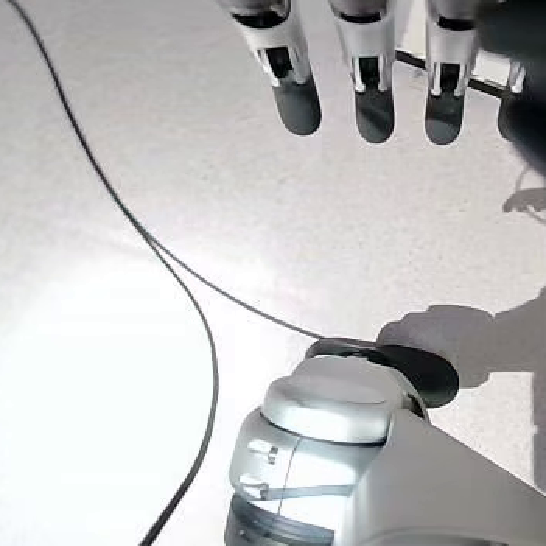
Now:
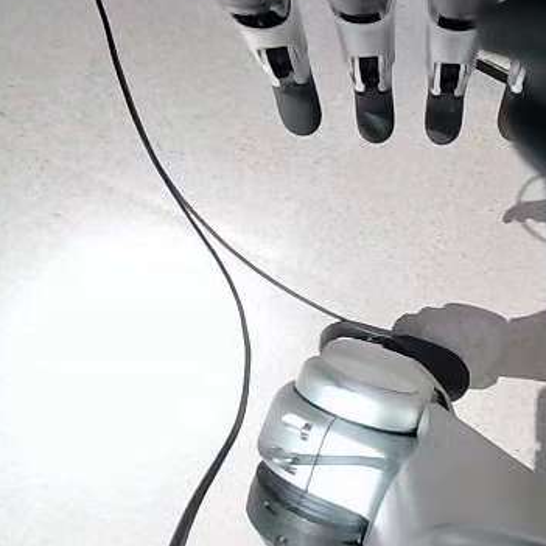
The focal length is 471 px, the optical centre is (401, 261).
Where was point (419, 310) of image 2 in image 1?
[402, 317]
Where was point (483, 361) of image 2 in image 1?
[471, 361]
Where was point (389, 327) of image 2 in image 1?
[373, 338]
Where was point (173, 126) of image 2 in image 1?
[132, 164]
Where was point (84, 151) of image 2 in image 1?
[45, 199]
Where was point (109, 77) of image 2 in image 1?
[61, 122]
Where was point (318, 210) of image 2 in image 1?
[287, 231]
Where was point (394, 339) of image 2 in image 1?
[378, 350]
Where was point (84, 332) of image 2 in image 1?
[64, 381]
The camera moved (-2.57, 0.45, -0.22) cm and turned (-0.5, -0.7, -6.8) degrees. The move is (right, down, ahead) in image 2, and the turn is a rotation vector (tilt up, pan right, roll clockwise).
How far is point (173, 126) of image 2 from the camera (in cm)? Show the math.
In image 1: (132, 164)
Lens distortion: small
Corrected for the turn = (132, 164) rotated by (0.5, 0.7, 6.8) degrees = (153, 130)
Shift in x = 153 - 173 = -20 px
Pixels from centre = 153 - 401 = -248 px
Depth = (focal length × move right - pixels from centre × move ahead) / shift = (471 × (-2.57) - (-248) × (-0.22)) / (-20) = (-1210.47 - 54.56) / (-20) = -1265.03 / (-20) = 63.3 cm
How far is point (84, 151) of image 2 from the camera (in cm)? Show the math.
In image 1: (45, 199)
Lens distortion: too large to triangulate
Depth by eye ≈ 61.8 cm
